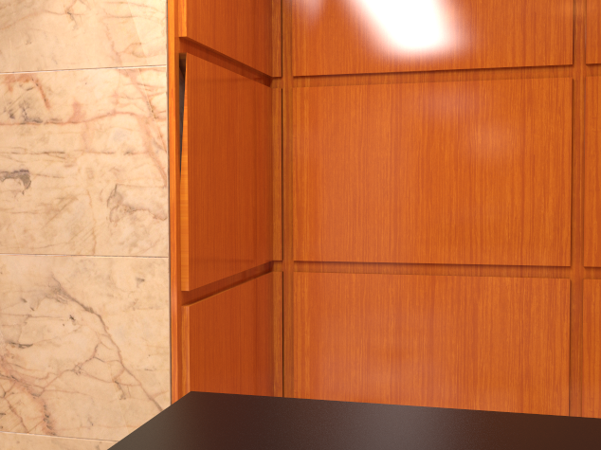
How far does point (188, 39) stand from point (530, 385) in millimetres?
1970

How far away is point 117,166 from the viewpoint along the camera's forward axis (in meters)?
2.63

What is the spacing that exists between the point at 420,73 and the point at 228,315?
1.31m

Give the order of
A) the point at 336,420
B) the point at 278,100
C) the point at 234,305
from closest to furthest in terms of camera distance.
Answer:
the point at 336,420, the point at 234,305, the point at 278,100

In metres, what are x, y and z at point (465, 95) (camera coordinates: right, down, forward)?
(0.67, -0.53, 3.48)

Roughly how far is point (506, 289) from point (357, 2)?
1.34 m

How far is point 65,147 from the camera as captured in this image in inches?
105

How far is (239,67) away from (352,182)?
2.35 ft

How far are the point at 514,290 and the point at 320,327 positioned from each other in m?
0.82

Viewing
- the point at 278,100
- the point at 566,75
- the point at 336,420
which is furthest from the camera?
the point at 278,100

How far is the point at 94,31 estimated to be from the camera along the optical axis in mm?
2622

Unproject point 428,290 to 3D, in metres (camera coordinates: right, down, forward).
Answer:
(0.53, 0.27, 3.55)

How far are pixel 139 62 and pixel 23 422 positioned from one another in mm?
1247

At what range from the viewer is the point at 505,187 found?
3.46 m

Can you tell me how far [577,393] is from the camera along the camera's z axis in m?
3.46

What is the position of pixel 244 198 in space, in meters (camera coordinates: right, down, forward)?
(-0.22, -0.10, 3.24)

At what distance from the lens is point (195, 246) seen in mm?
2705

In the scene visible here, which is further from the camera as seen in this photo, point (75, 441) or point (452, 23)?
point (452, 23)

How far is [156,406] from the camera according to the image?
2640mm

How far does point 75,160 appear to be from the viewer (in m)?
2.66

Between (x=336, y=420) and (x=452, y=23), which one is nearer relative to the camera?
(x=336, y=420)

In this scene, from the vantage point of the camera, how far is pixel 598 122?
133 inches

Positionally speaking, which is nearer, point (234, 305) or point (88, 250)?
point (88, 250)
